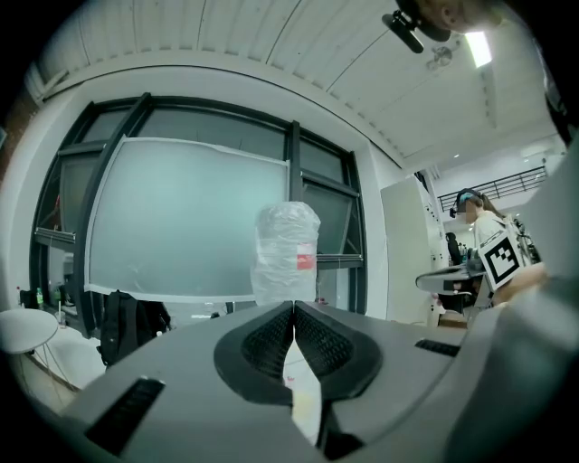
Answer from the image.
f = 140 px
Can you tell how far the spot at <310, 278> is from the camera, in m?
Around 0.497m.

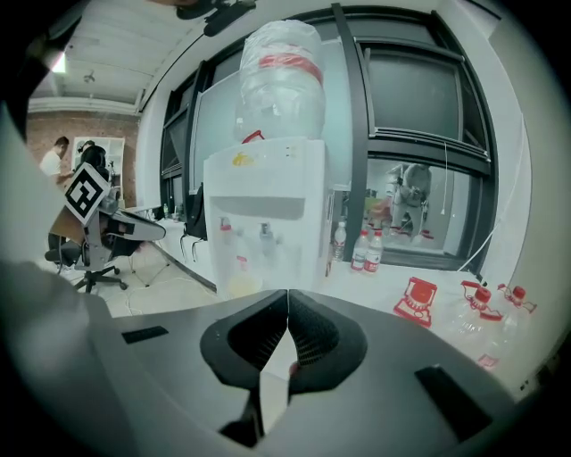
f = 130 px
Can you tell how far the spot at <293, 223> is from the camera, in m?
Around 0.264m.

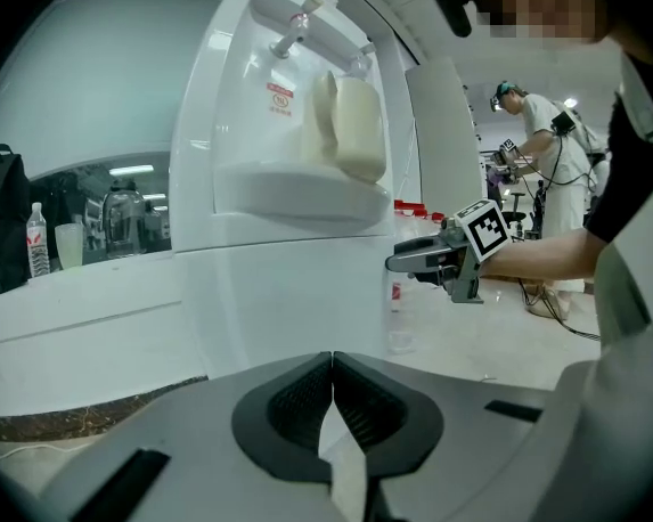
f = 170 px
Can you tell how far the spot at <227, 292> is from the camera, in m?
Around 0.111m.

